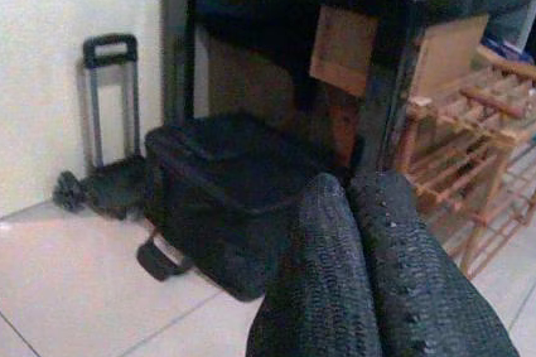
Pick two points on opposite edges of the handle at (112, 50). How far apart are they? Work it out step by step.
Physical span ≈ 13.2 cm
Edges: (84, 55), (136, 46)
Apparent span = √((136 − 84)² + (55 − 46)²) = 53 px
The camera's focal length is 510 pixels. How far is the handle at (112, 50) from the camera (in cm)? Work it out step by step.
Depth = focal length × physical span / apparent span = 510 × 13.2 / 53 = 127.0 cm
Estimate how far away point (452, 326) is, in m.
0.061
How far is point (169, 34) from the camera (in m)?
1.344
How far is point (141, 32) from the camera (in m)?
1.304
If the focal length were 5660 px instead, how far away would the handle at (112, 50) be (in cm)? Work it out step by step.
Depth = focal length × physical span / apparent span = 5660 × 13.2 / 53 = 1409.7 cm
